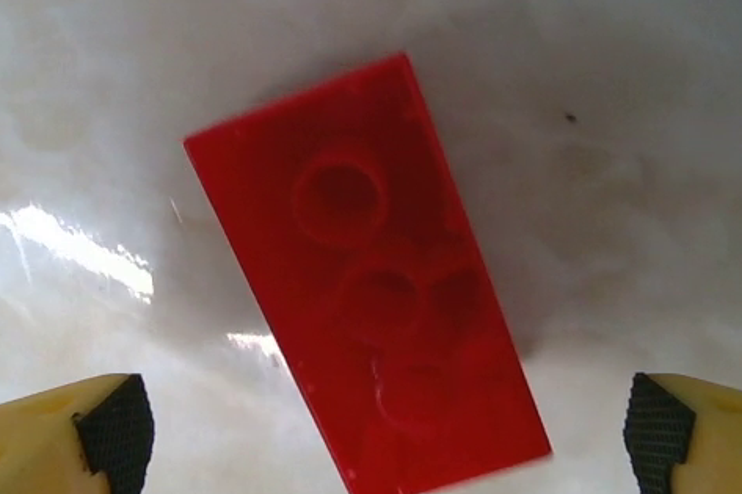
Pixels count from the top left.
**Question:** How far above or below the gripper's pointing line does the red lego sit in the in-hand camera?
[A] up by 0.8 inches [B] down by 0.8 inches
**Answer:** A

